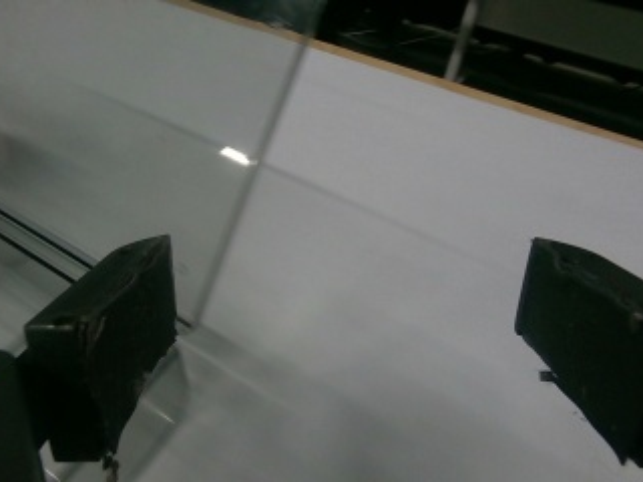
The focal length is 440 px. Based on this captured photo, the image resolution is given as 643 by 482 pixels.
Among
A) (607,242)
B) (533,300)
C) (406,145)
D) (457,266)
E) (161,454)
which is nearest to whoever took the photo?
(533,300)

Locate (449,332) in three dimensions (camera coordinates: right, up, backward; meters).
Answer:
(0.062, -0.044, -0.215)

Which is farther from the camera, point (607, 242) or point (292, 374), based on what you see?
point (607, 242)

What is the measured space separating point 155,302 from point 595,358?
3.08 inches

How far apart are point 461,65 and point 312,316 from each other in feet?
6.362

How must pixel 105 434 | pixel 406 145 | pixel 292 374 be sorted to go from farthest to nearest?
pixel 406 145
pixel 292 374
pixel 105 434

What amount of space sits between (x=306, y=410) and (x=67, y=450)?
0.408 ft

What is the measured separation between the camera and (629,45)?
148.3cm

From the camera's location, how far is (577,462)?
179 millimetres

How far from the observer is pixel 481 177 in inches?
11.92

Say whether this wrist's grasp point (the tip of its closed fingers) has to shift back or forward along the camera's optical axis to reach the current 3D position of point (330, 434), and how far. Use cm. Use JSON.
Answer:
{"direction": "forward", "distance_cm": 6.3}

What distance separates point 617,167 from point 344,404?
0.278 metres

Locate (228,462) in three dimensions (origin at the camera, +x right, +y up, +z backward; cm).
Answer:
(-3.6, -8.5, -16.5)

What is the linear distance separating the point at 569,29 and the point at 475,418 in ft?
5.765

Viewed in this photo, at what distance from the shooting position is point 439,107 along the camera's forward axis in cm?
36.3

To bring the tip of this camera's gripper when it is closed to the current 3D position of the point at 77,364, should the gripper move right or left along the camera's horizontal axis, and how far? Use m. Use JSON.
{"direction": "left", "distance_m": 0.039}

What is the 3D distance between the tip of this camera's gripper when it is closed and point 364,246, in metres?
0.137

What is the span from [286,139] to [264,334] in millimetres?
158

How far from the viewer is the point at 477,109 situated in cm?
36.6

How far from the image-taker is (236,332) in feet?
0.664

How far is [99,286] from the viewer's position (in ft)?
0.238

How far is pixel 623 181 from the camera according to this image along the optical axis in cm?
31.3

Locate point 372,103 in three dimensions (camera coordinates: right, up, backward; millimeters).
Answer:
(41, 112, -357)

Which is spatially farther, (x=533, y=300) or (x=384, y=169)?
(x=384, y=169)

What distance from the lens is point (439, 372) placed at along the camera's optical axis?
200 millimetres

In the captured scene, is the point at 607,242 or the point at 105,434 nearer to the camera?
the point at 105,434

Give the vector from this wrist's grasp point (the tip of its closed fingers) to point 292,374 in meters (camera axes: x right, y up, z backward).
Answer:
(-0.017, -0.052, -0.079)
